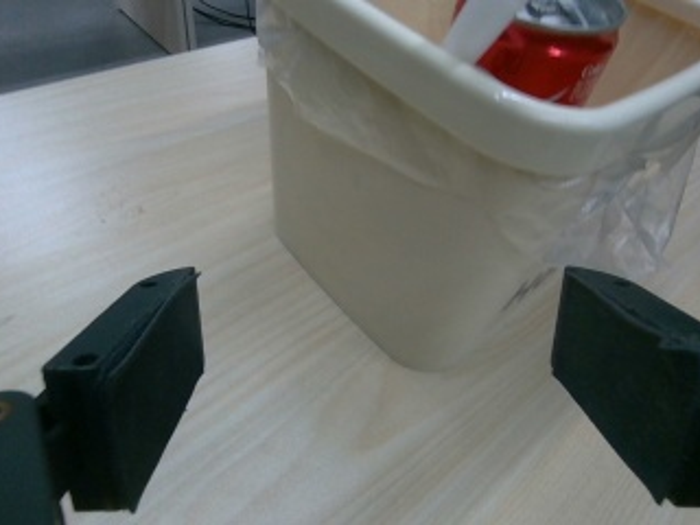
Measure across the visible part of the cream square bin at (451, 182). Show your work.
Actual size: about 18.5 cm
Opposite edges: (274, 184), (683, 184)
Size in pixels = 683 - 274 = 409 px
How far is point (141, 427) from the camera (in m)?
0.07
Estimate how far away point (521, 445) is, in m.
0.22
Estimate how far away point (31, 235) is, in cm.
26.1
